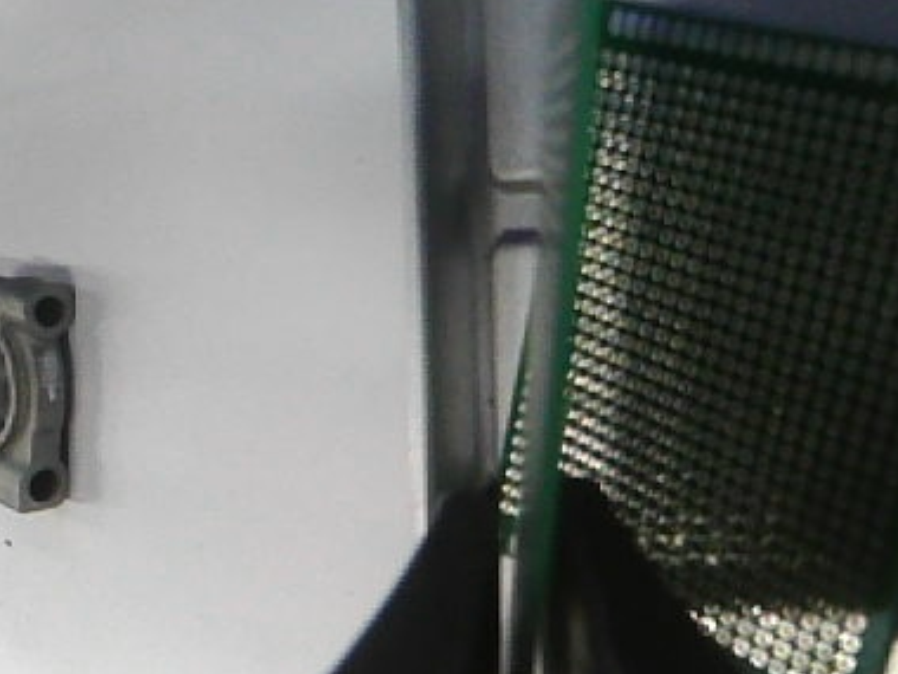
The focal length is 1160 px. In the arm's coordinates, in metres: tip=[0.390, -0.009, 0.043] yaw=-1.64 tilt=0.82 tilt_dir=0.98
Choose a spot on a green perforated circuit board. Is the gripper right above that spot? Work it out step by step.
Green perforated circuit board: at (790, 329)
Where the gripper would land: (737, 511)
Error right in the image ≈ 0.008 m
Error up in the image ≈ 0.023 m
Image right, in the arm's axes = (cos(yaw), sin(yaw)) = (cos(-1.64), sin(-1.64)) = (-0.069, -0.998)
Image up, in the arm's axes = (-sin(yaw), cos(yaw)) = (0.998, -0.069)
Move = error right × image right + error up × image up = 0.008 × (-0.069, -0.998) + 0.023 × (0.998, -0.069) = (0.022, -0.010) m
Goal = tip + move = (0.390, -0.009) + (0.022, -0.010) = (0.412, -0.019) m
Distance to move = √(0.022² + (-0.010)²) = 0.024 m
Lined up (within 0.02 m)? 0.024 ≥ 0.02, so no
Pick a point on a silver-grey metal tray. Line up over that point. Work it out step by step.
Silver-grey metal tray: at (461, 69)
Where the gripper would land: (737, 511)
Error right in the image ≈ -0.045 m
Error up in the image ≈ 0.060 m
Image right, in the arm's axes = (cos(yaw), sin(yaw)) = (cos(-1.64), sin(-1.64)) = (-0.069, -0.998)
Image up, in the arm's axes = (-sin(yaw), cos(yaw)) = (0.998, -0.069)
Move = error right × image right + error up × image up = -0.045 × (-0.069, -0.998) + 0.060 × (0.998, -0.069) = (0.063, 0.041) m
Goal = tip + move = (0.390, -0.009) + (0.063, 0.041) = (0.453, 0.032) m
Distance to move = √(0.063² + 0.041²) = 0.075 m
Lined up already (within 0.02 m)? 0.075 ≥ 0.02, so no
